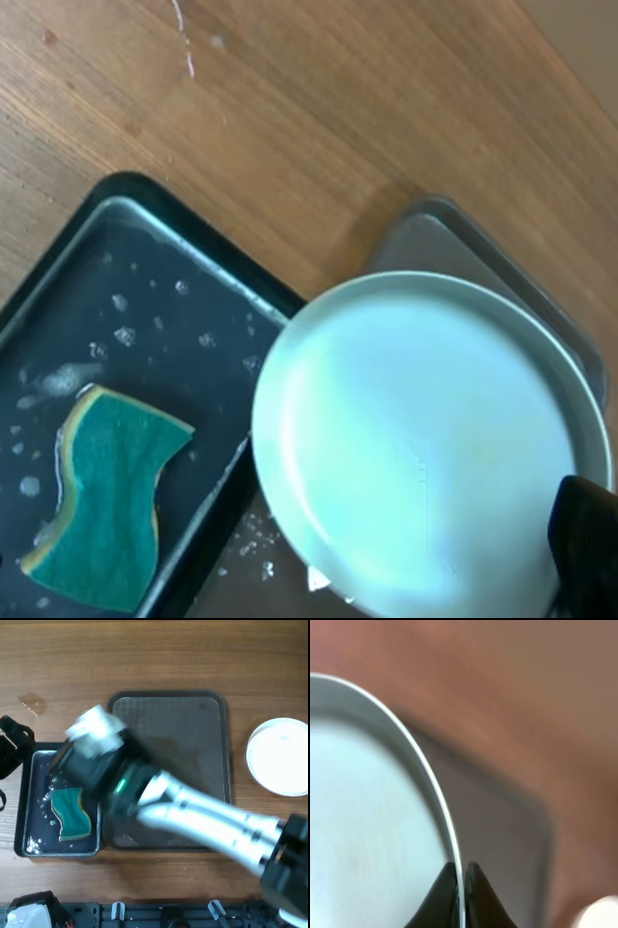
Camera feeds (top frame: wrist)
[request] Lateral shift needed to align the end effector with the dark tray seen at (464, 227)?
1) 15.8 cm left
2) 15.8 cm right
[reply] 2
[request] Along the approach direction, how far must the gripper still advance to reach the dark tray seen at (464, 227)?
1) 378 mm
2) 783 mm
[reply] 1
